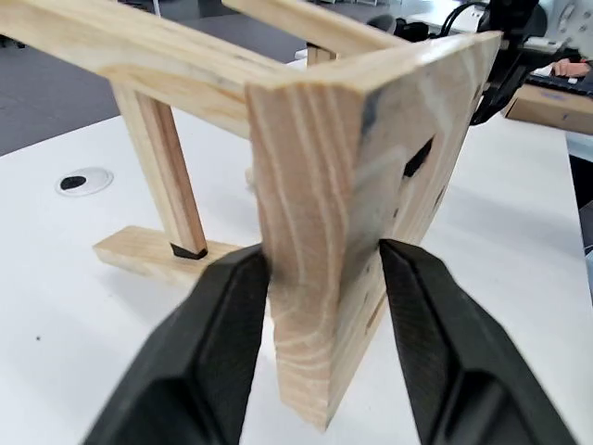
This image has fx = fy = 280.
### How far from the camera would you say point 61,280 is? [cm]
approx. 25.0 cm

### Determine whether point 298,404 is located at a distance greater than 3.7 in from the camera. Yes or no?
yes

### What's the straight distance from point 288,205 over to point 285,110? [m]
approx. 0.023 m

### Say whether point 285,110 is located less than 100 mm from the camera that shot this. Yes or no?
yes

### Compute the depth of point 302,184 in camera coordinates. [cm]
approx. 7.0 cm

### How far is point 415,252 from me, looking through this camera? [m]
approx. 0.081 m

